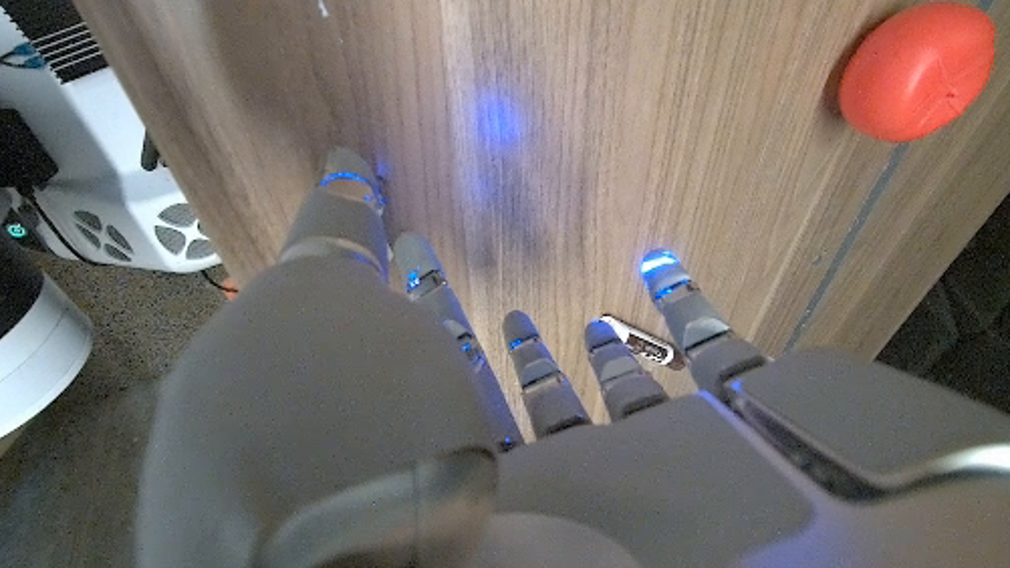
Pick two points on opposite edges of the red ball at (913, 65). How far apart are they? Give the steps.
Actual size ≈ 6.4 cm
Edges: (874, 26), (961, 113)
Size in pixels = √((961 − 874)² + (113 − 26)²) = 123 px
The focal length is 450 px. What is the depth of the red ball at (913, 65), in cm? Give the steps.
Depth = focal length × actual size / size in pixels = 450 × 6.4 / 123 = 23.4 cm
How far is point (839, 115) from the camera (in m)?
0.293
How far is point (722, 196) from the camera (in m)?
0.294
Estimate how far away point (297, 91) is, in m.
0.161
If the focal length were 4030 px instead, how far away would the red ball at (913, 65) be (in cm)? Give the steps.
Depth = focal length × actual size / size in pixels = 4030 × 6.4 / 123 = 209.7 cm
